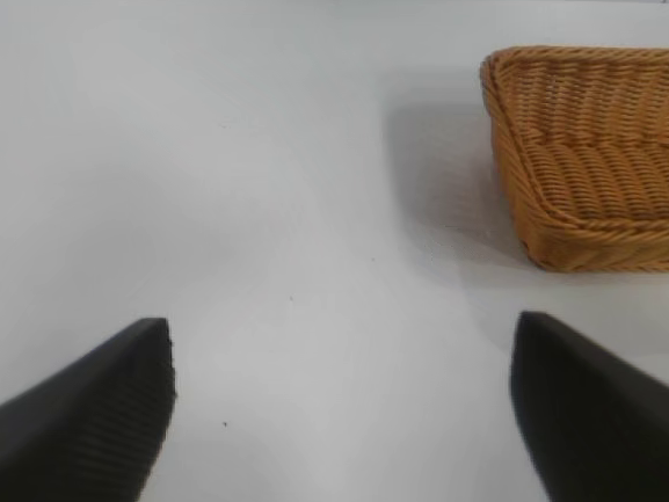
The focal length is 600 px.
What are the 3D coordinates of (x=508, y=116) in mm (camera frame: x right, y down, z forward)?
(127, -99, 434)

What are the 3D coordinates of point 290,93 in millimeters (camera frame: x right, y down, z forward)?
(-42, -149, 565)

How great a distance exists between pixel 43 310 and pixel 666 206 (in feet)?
1.553

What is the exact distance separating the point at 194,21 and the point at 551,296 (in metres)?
0.457

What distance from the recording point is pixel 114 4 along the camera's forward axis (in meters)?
0.645

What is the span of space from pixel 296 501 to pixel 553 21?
579 mm

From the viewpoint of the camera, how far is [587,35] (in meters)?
0.648

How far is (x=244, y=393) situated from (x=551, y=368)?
29.7cm

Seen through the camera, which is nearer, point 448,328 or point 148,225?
point 448,328

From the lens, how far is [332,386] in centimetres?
38.3

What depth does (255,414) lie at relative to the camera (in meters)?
0.370

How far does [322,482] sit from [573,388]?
10.86 inches

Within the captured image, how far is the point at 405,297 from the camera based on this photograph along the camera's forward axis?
0.426m

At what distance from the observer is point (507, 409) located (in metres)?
0.377

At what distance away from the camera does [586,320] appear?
41.9cm

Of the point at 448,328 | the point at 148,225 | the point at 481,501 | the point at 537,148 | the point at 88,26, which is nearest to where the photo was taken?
the point at 481,501

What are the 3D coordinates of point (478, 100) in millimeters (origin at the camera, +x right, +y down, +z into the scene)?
(138, -145, 569)

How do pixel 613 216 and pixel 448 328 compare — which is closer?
pixel 448 328

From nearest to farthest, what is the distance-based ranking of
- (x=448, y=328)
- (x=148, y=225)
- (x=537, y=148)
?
(x=448, y=328) → (x=148, y=225) → (x=537, y=148)

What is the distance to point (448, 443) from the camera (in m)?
0.363

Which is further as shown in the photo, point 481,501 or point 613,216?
point 613,216

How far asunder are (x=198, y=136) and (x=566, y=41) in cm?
40.8

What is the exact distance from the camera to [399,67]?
597mm
